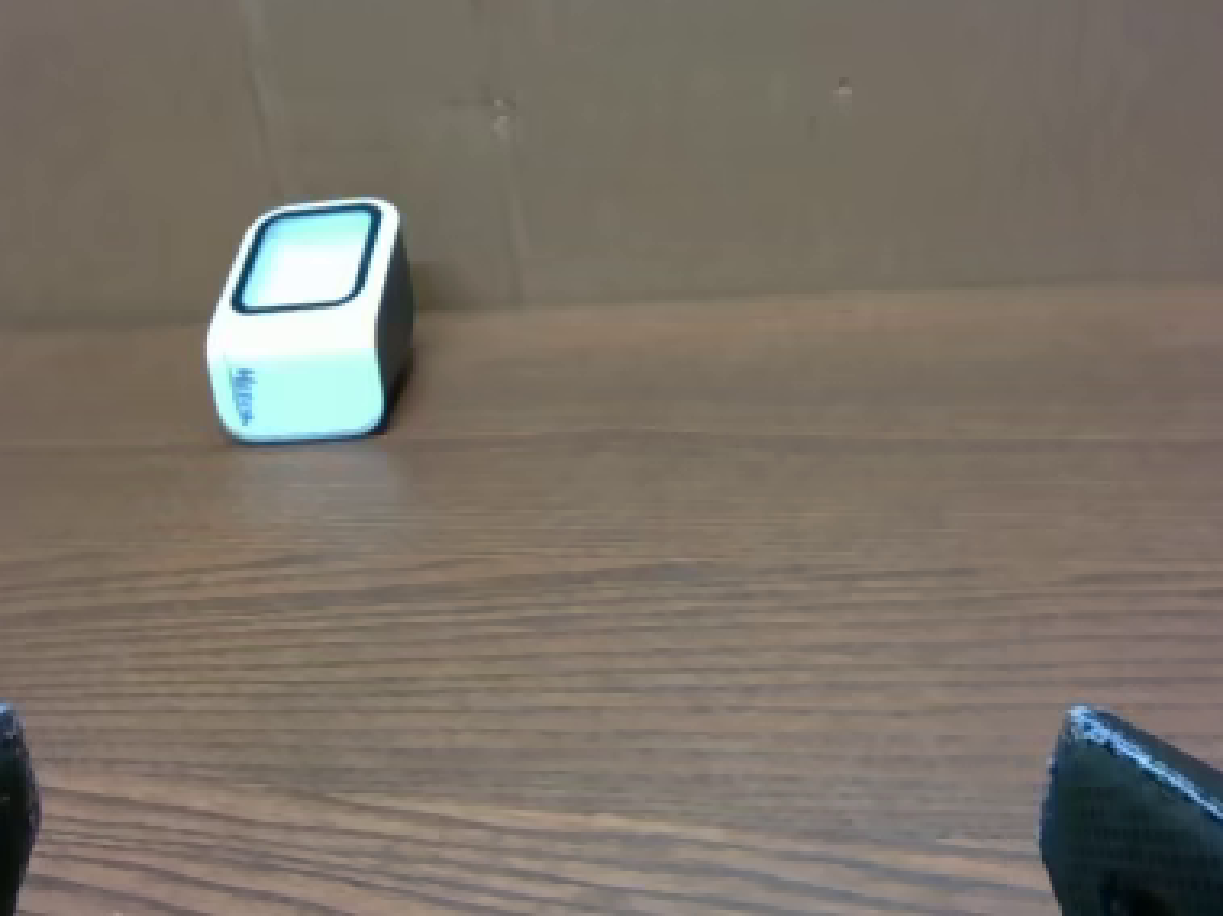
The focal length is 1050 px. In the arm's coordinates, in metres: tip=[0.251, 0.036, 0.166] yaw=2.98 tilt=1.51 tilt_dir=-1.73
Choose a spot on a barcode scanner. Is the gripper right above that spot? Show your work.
Barcode scanner: pixel (304, 320)
Going straight down, the gripper lands: below the image
Gap right in the image ≈ -0.133 m
Gap up in the image ≈ 0.409 m
Image right, in the arm's axes = (cos(yaw), sin(yaw)) = (cos(2.98), sin(2.98)) = (-0.987, 0.161)
Image up, in the arm's axes = (-sin(yaw), cos(yaw)) = (-0.161, -0.987)
Move = gap right · image right + gap up · image up = -0.133 · (-0.987, 0.161) + 0.409 · (-0.161, -0.987) = (0.065, -0.425) m
New position = tip + move = (0.251, 0.036) + (0.065, -0.425) = (0.316, -0.389) m
Length of the move = √(0.065² + (-0.425)²) = 0.430 m
Lined up (within 0.02 m)? 0.430 ≥ 0.02, so no
